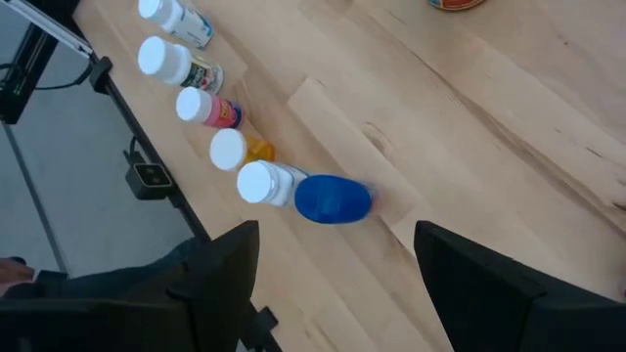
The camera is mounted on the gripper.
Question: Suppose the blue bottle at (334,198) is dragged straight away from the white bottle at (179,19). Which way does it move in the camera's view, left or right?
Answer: right

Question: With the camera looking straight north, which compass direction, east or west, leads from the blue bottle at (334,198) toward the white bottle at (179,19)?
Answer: west

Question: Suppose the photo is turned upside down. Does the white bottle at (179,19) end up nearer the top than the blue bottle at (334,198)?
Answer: no

